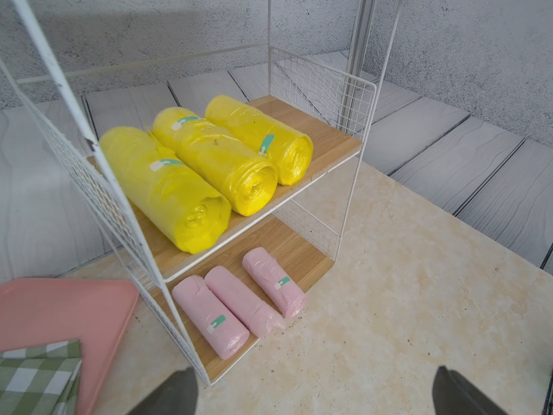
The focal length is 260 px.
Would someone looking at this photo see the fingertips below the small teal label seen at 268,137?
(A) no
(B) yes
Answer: B
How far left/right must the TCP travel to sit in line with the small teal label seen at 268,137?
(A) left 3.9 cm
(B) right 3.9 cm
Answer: A
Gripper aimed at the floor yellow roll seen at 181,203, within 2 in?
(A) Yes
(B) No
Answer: B
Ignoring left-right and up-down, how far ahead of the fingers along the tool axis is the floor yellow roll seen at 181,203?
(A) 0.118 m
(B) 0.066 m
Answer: A
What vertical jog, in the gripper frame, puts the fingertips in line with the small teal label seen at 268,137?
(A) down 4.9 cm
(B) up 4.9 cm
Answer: B
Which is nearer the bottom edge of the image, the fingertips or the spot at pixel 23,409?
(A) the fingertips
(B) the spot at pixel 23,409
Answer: B
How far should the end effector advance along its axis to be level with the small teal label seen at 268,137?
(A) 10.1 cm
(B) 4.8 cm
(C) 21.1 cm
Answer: C
